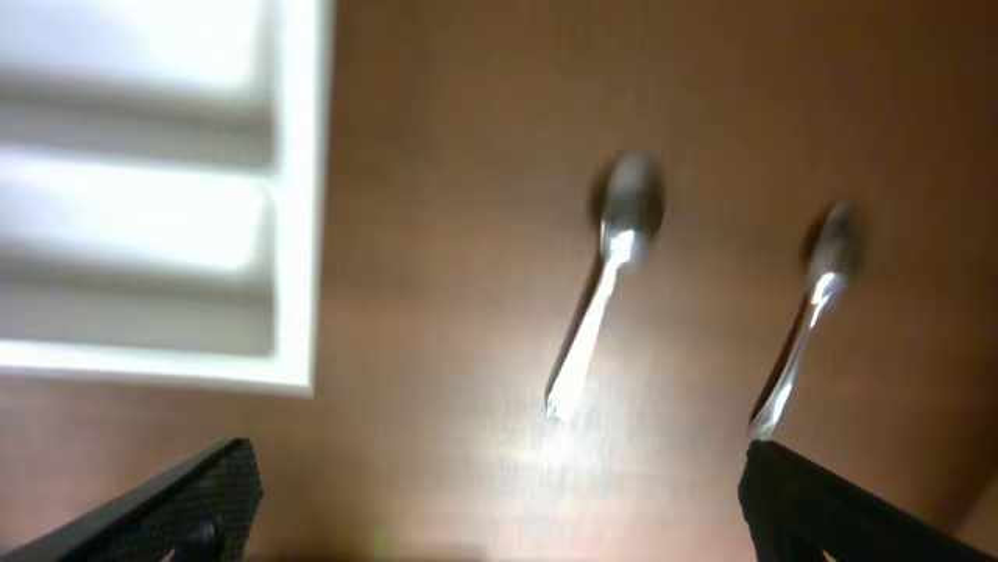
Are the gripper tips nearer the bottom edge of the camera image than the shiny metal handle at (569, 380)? yes
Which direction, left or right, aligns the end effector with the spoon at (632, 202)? right
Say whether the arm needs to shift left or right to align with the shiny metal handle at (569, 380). right
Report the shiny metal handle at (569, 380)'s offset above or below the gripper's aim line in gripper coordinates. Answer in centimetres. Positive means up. -14.8
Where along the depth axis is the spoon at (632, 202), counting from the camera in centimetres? 32.0
